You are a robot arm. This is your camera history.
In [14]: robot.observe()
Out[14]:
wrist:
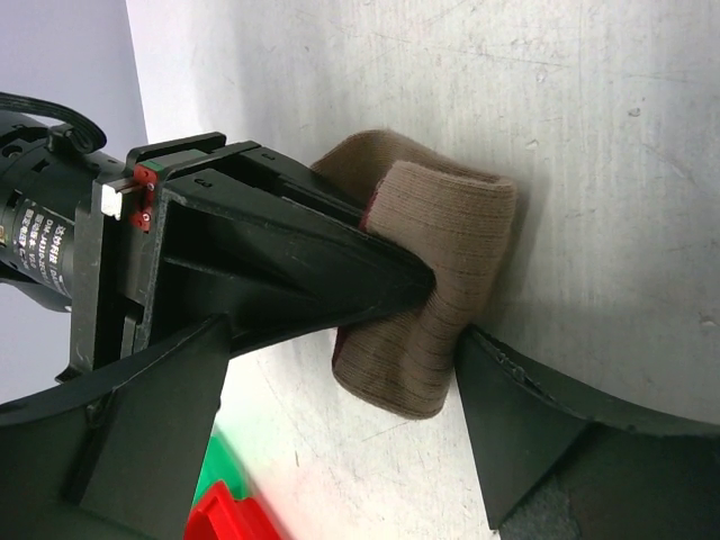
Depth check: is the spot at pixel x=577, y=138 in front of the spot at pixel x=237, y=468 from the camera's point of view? yes
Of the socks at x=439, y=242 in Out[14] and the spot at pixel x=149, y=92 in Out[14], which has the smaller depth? the socks at x=439, y=242 in Out[14]
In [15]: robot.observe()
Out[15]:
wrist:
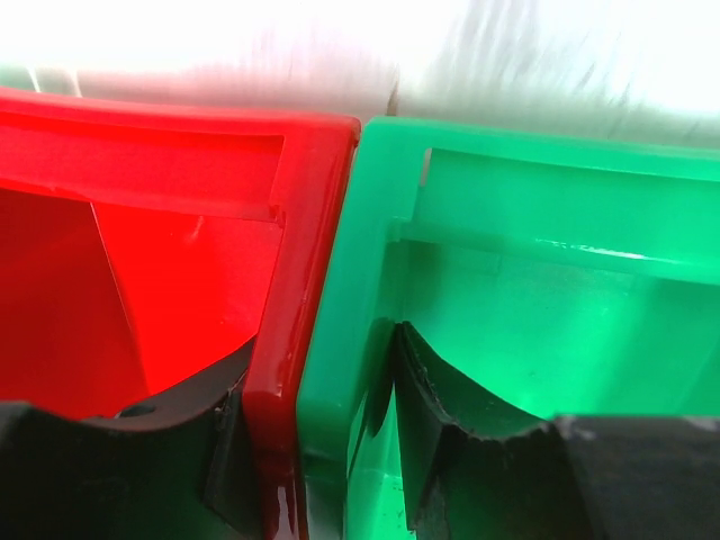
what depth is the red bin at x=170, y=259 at 0.168 meters
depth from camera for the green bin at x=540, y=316 0.140 meters
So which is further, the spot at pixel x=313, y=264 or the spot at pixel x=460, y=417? the spot at pixel x=313, y=264
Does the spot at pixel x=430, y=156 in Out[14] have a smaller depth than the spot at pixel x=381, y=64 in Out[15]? no
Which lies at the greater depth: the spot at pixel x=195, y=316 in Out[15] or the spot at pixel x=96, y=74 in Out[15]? the spot at pixel x=195, y=316 in Out[15]
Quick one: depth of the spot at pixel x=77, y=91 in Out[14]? 0.547 meters
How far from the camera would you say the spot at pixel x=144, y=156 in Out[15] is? 0.108 meters
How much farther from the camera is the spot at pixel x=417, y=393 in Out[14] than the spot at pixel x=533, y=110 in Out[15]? 0.023 meters
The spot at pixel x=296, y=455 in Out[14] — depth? 0.310 meters
